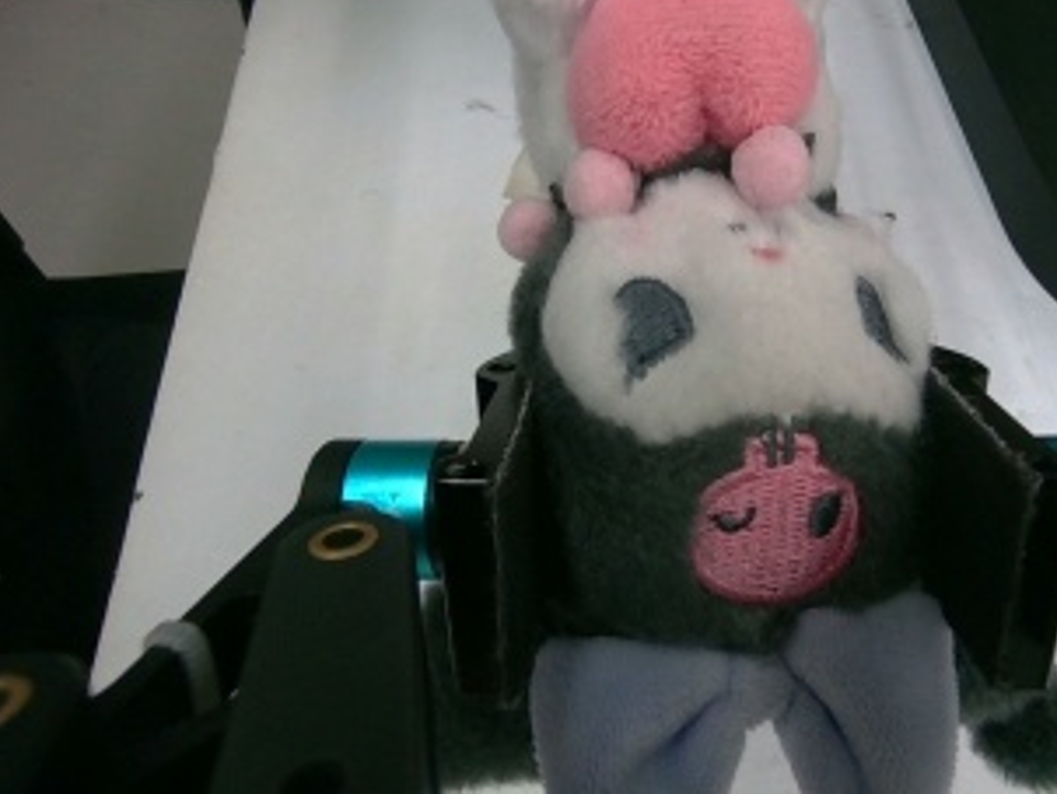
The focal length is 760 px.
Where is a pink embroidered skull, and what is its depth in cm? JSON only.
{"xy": [775, 540], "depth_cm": 6.6}
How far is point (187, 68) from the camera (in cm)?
129.7
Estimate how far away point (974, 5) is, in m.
0.353
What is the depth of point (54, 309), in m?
0.484
